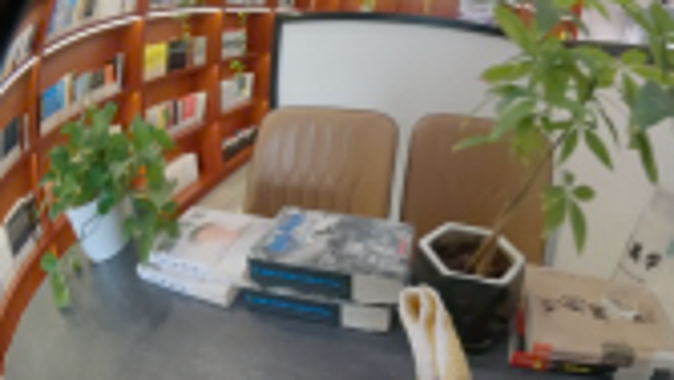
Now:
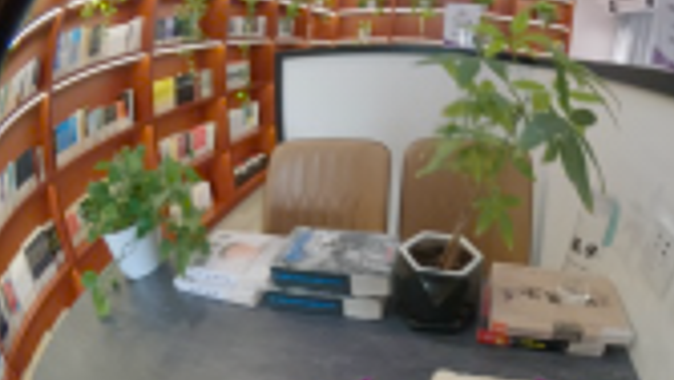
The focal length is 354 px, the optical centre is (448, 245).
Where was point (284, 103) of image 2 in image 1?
[280, 71]
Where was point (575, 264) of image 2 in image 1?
[630, 275]
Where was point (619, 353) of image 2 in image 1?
[664, 379]
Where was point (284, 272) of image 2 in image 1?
[266, 266]
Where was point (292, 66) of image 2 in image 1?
[293, 31]
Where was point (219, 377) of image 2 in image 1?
out of view
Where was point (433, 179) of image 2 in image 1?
[444, 161]
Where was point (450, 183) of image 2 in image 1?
[462, 166]
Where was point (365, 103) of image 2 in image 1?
[368, 74]
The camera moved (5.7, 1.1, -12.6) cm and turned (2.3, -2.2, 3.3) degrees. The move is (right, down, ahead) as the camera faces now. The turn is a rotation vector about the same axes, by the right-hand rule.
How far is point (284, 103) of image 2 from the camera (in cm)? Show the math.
In image 1: (280, 71)
Lens distortion: too large to triangulate
Estimated depth ~ 143.5 cm
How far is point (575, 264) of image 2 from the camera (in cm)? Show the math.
In image 1: (630, 275)
Lens distortion: too large to triangulate
Estimated depth ~ 53.2 cm
